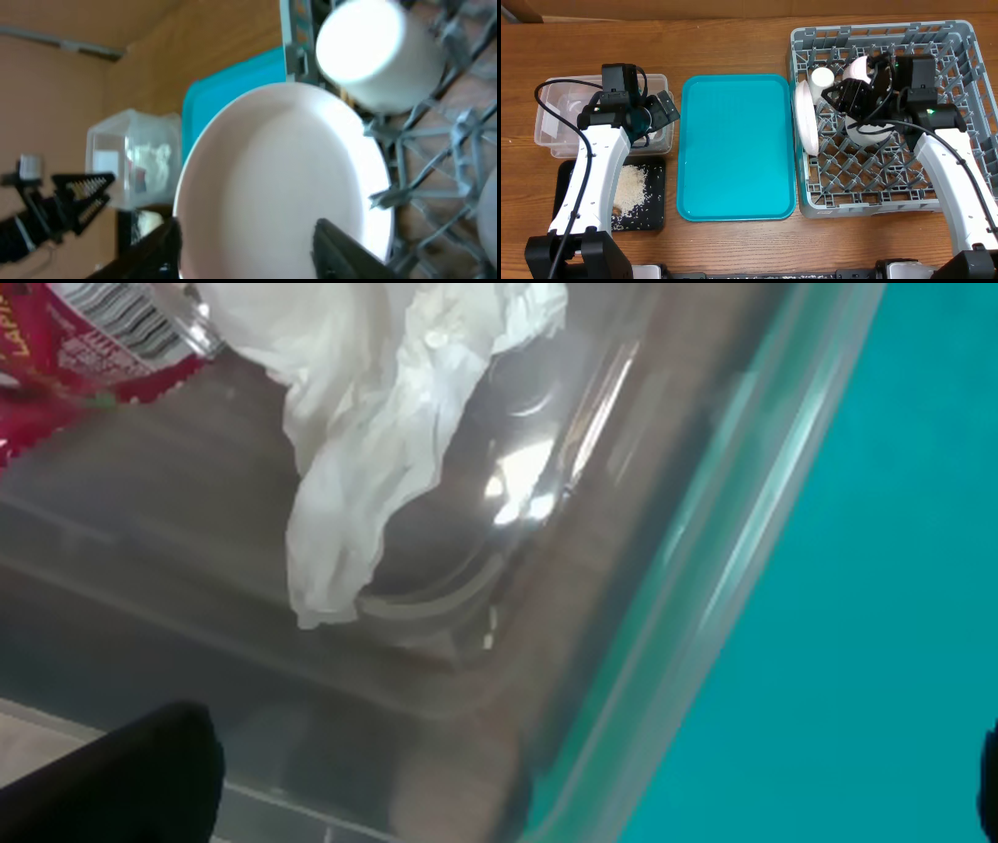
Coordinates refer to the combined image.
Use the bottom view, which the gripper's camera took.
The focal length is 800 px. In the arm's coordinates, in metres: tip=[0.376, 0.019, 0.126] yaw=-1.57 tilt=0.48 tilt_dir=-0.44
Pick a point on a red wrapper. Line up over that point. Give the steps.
Red wrapper: at (15, 291)
Going straight down, the gripper lands at: (501, 571)
Offset right in the image ~ -0.106 m
Offset up in the image ~ 0.068 m
Image right, in the arm's axes = (cos(yaw), sin(yaw)) = (cos(-1.57), sin(-1.57)) = (0.001, -1.000)
Image up, in the arm's axes = (-sin(yaw), cos(yaw)) = (1.000, 0.001)
Move = offset right * image right + offset up * image up = -0.106 * (0.001, -1.000) + 0.068 * (1.000, 0.001) = (0.068, 0.106) m
New position = tip + move = (0.376, 0.019) + (0.068, 0.106) = (0.444, 0.125) m
Length of the move = sqrt(0.068**2 + 0.106**2) = 0.126 m
Lined up before the move (within 0.02 m)? 0.126 >= 0.02, so no
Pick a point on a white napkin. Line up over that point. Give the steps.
White napkin: at (308, 291)
Going straight down, the gripper lands at: (501, 571)
Offset right in the image ~ -0.044 m
Offset up in the image ~ 0.068 m
Image right, in the arm's axes = (cos(yaw), sin(yaw)) = (cos(-1.57), sin(-1.57)) = (0.001, -1.000)
Image up, in the arm's axes = (-sin(yaw), cos(yaw)) = (1.000, 0.001)
Move = offset right * image right + offset up * image up = -0.044 * (0.001, -1.000) + 0.068 * (1.000, 0.001) = (0.068, 0.044) m
New position = tip + move = (0.376, 0.019) + (0.068, 0.044) = (0.444, 0.063) m
Length of the move = sqrt(0.068**2 + 0.044**2) = 0.081 m
Lined up before the move (within 0.02 m)? 0.081 >= 0.02, so no
